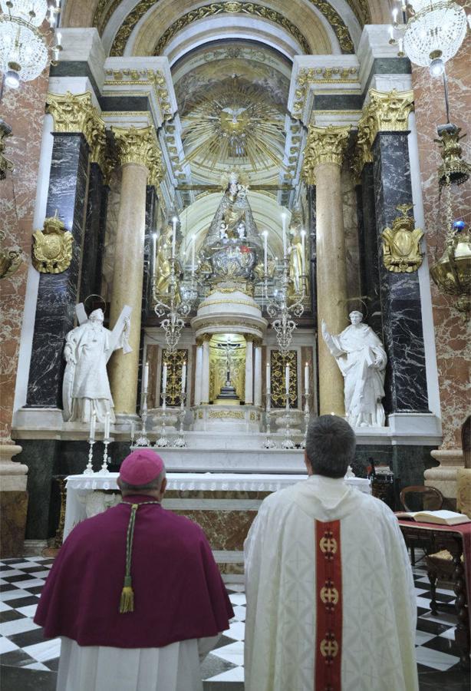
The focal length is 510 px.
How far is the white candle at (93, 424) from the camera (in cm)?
543.0
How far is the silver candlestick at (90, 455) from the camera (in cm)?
535.5
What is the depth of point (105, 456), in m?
5.39
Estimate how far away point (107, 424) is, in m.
5.54
